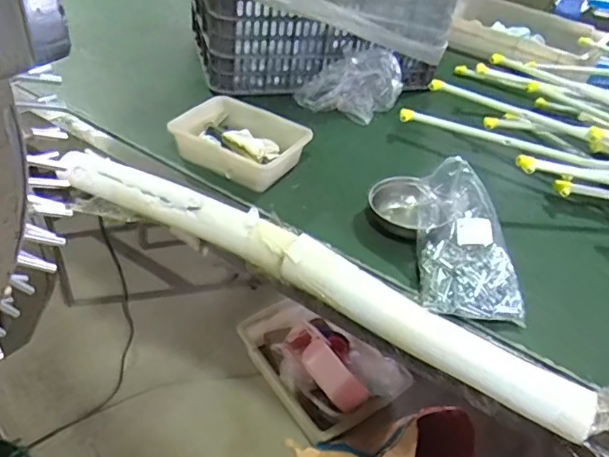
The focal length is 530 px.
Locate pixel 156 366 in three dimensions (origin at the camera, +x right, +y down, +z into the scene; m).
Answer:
(-0.461, 0.428, 1.657)

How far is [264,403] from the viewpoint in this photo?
5.334 feet

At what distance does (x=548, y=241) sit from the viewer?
102.8cm

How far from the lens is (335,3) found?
1.168 metres

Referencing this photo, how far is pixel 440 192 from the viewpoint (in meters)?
0.916

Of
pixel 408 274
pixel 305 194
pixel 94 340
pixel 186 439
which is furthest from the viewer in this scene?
pixel 94 340

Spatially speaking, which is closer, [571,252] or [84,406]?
[571,252]

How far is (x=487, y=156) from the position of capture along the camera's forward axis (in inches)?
48.30

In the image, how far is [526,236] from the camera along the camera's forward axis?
1.031 meters

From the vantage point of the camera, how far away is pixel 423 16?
4.109 feet

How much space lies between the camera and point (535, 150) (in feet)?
3.640

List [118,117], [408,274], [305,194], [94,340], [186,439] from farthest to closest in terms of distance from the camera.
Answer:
1. [94,340]
2. [186,439]
3. [118,117]
4. [305,194]
5. [408,274]

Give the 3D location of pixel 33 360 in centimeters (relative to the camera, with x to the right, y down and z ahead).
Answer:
(-90.5, 44.1, 178.1)

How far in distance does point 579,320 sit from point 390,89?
25.77 inches

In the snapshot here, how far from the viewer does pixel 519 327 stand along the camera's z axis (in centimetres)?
82.1

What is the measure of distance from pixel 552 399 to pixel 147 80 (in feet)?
3.533

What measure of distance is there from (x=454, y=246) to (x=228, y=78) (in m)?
0.683

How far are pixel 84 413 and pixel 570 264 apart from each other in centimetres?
133.3

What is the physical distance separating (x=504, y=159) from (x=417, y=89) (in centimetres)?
33.1

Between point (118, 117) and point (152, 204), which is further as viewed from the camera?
point (118, 117)

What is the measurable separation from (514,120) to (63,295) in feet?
4.979

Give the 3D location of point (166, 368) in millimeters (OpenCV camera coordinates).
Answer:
(-427, 433, 1652)

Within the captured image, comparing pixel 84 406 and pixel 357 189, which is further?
pixel 84 406
